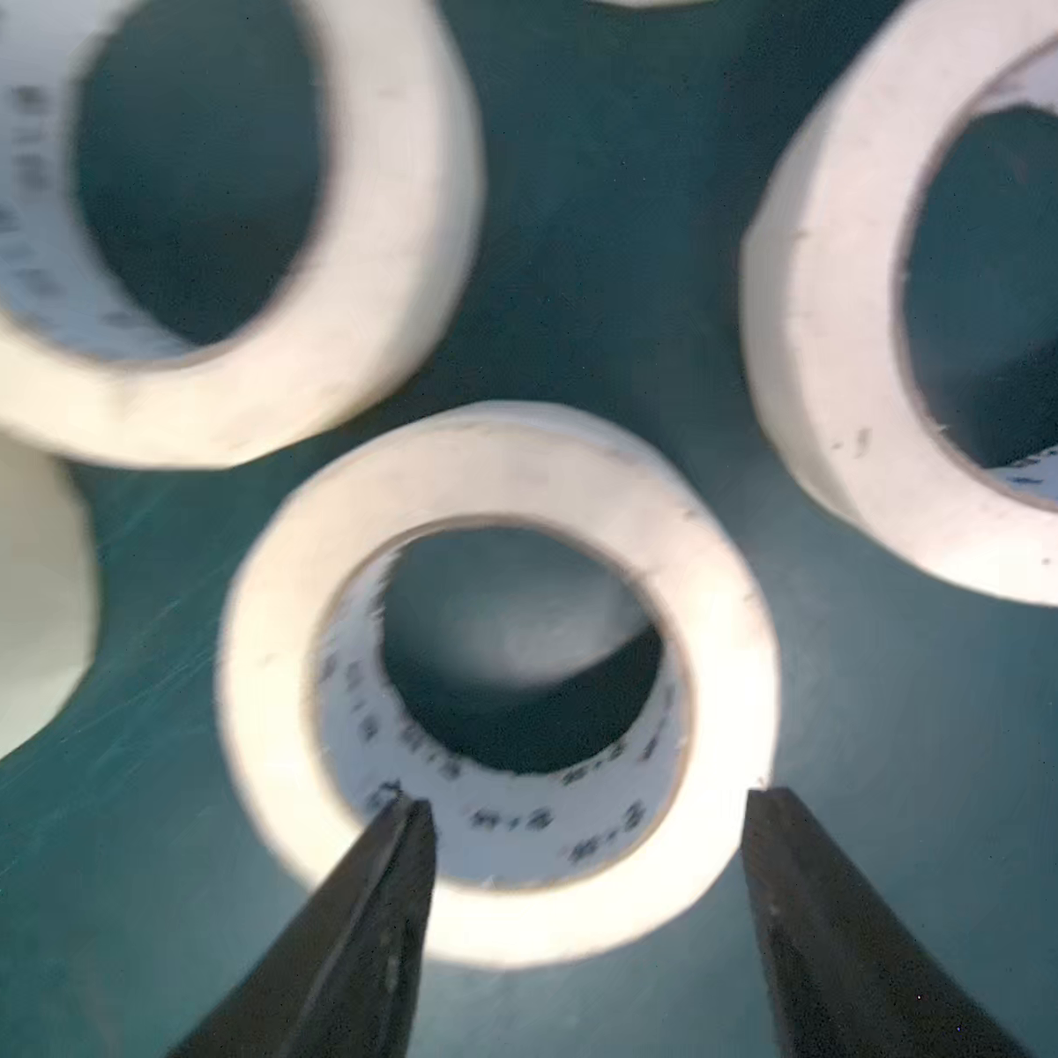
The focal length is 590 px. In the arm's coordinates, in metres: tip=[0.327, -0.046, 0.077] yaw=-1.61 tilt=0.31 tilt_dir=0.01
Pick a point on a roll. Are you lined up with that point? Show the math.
Roll: at (578, 853)
Spot straight below the gripper: (578, 673)
Offset right in the picture ≈ 0.001 m
Offset up in the picture ≈ -0.026 m
Picture right, in the arm's axes = (cos(yaw), sin(yaw)) = (cos(-1.61), sin(-1.61)) = (-0.039, -0.999)
Picture up, in the arm's axes = (-sin(yaw), cos(yaw)) = (0.999, -0.039)
Move = offset right × picture right + offset up × picture up = 0.001 × (-0.039, -0.999) + (-0.026) × (0.999, -0.039) = (-0.026, 0.000) m
New position = tip + move = (0.327, -0.046) + (-0.026, 0.000) = (0.301, -0.046) m
Length of the move = √((-0.026)² + 0.000²) = 0.026 m
Lined up (within 0.02 m)? 0.026 ≥ 0.02, so no
